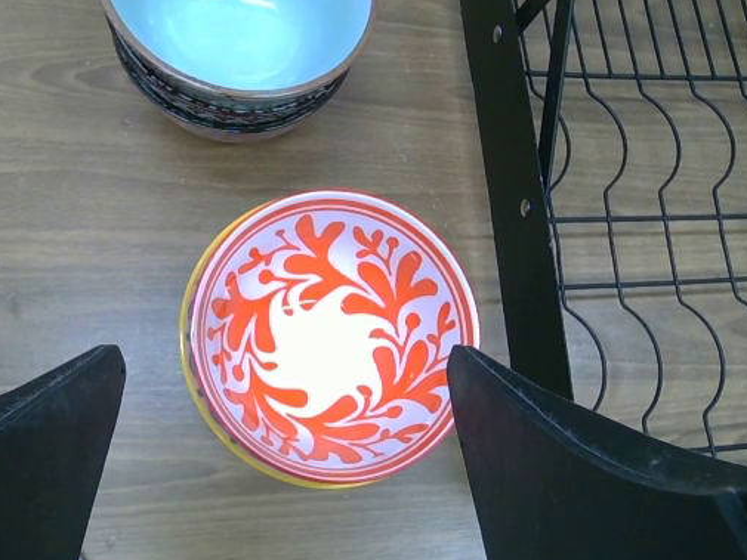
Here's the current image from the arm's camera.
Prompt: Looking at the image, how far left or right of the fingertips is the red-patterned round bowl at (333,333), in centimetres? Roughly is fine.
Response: Right: 2 cm

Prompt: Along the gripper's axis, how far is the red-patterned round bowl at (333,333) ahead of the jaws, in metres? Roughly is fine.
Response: About 0.08 m

